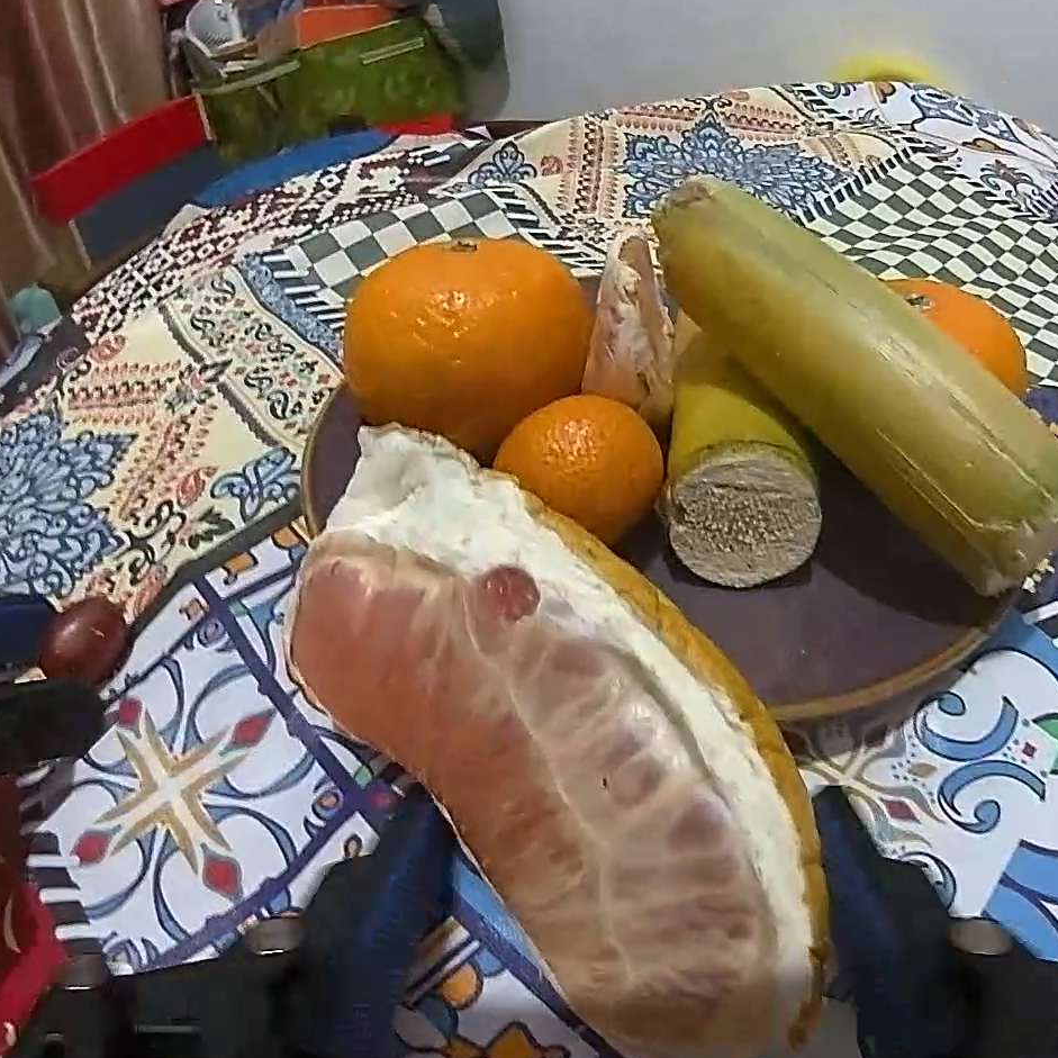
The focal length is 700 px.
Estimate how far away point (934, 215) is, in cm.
30.3
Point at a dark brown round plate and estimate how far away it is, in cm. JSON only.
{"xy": [878, 617], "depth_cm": 13.6}
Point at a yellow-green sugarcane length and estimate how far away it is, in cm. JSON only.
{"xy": [867, 381], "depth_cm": 11.7}
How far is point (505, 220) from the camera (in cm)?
27.2
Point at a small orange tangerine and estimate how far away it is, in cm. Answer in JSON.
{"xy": [580, 466], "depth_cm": 13.5}
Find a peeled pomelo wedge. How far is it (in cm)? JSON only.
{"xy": [563, 786], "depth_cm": 9.2}
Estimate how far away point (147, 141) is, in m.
0.641
